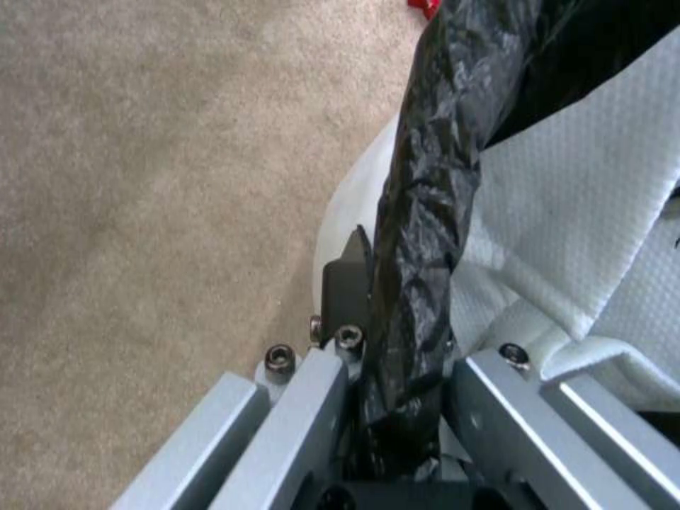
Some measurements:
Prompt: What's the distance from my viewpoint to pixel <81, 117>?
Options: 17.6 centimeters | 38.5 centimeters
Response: 38.5 centimeters

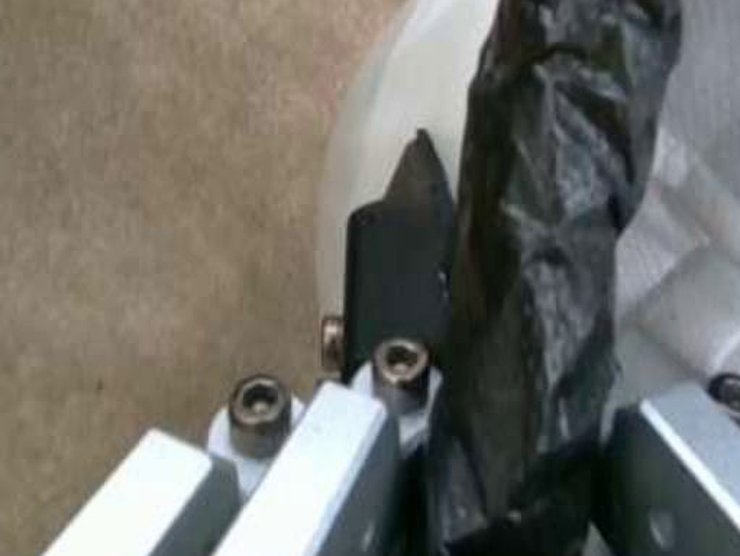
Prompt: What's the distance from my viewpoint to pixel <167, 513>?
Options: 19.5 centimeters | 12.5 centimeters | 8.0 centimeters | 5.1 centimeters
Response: 8.0 centimeters

